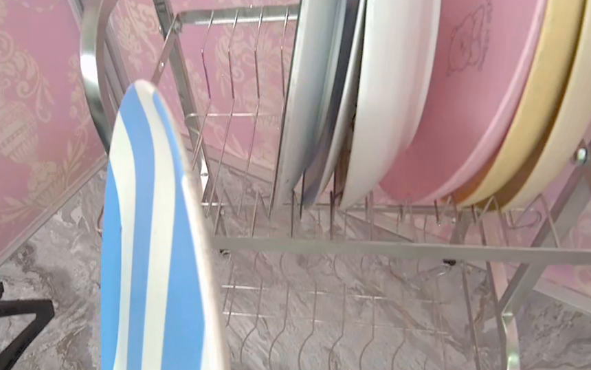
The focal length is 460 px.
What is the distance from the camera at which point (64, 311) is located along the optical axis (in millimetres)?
608

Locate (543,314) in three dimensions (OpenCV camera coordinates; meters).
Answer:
(0.296, 0.151, 0.603)

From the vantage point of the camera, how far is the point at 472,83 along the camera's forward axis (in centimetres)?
30.6

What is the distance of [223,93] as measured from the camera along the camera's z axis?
744 mm

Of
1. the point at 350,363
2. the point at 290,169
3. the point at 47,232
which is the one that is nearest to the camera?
the point at 290,169

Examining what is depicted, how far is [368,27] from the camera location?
0.228 meters

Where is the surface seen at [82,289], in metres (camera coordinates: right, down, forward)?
(-0.314, 0.143, 0.631)

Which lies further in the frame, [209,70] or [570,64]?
[209,70]

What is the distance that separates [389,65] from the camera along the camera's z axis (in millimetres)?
238

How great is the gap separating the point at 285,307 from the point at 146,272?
48.4cm

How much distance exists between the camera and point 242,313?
0.604m

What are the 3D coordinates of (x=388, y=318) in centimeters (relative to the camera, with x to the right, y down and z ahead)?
(11.4, 16.1, 60.0)

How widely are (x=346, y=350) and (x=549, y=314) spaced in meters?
0.248

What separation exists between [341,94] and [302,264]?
42.7cm

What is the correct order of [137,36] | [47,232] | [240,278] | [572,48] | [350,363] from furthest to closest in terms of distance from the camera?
[137,36], [47,232], [240,278], [350,363], [572,48]

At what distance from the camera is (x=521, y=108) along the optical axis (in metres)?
0.238

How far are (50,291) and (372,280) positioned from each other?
18.23 inches

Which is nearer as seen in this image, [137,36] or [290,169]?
[290,169]

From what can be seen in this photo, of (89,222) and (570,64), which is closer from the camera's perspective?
(570,64)

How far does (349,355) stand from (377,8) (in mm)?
433

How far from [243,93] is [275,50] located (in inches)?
4.08

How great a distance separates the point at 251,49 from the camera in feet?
2.172

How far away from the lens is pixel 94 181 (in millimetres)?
780
